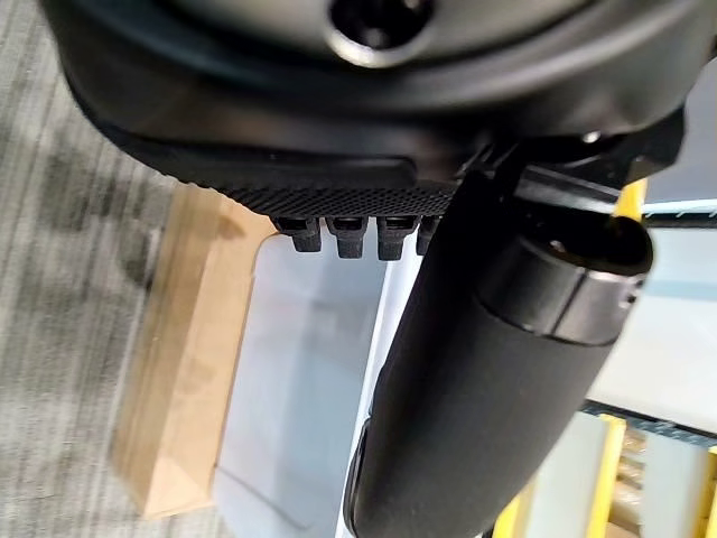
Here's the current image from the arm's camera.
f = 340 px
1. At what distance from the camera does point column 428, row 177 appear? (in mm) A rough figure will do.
64
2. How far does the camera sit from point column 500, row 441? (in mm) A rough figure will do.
67
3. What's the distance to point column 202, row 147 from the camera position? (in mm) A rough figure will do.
60
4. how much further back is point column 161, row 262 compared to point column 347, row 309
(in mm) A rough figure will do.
175
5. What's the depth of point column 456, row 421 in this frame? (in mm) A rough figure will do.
67
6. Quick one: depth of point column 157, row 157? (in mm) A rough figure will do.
64
